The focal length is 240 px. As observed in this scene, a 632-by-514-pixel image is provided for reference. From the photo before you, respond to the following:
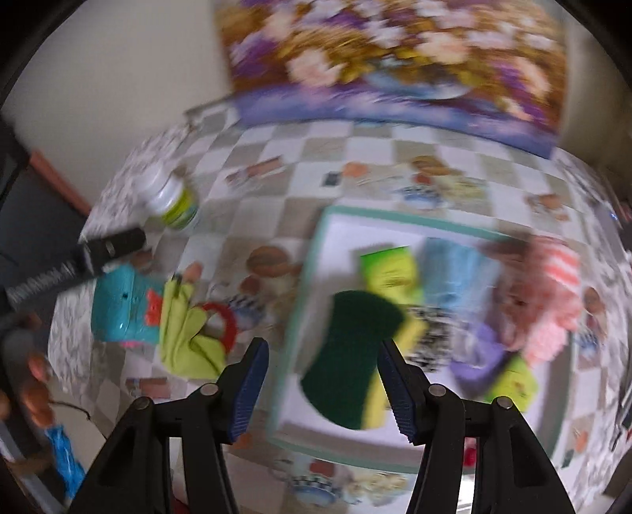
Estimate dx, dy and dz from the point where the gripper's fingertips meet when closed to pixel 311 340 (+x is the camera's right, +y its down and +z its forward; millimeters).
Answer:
(-9, 21, 94)

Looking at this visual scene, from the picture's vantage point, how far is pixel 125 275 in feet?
0.631

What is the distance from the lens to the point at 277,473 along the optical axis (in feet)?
0.589

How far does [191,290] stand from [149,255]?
13.0cm

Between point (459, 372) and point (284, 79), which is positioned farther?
point (284, 79)

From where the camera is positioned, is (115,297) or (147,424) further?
(115,297)

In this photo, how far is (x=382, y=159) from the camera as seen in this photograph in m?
0.294

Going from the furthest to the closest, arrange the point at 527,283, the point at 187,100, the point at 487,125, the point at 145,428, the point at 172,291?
the point at 187,100 > the point at 487,125 > the point at 172,291 > the point at 527,283 > the point at 145,428

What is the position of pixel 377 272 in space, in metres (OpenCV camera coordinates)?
(0.051, -0.006, 0.211)

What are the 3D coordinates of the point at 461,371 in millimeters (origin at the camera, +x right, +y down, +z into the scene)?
(122, 80, 174)

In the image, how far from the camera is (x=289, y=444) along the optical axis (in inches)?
6.78

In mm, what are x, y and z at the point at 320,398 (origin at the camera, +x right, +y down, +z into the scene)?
(0, 88, 164)

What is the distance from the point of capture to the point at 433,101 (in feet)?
0.894

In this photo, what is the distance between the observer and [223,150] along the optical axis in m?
0.369

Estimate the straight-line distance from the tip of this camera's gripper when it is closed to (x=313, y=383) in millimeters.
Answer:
63

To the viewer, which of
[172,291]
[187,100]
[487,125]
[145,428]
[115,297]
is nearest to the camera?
[145,428]

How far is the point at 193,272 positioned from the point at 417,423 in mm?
294

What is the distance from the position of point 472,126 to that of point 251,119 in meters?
0.388

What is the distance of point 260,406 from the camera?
21.0 centimetres

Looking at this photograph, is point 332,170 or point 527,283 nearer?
point 527,283

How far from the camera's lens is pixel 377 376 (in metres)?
0.147

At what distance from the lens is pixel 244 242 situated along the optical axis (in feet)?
0.921

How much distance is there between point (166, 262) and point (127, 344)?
0.435ft

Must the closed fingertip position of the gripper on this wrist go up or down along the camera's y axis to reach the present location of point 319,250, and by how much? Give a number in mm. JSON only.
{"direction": "up", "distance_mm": 64}

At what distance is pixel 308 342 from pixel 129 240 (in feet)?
0.568

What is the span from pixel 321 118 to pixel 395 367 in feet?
1.313

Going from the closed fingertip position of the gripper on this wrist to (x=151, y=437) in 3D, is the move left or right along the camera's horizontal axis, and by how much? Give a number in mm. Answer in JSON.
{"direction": "left", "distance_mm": 53}
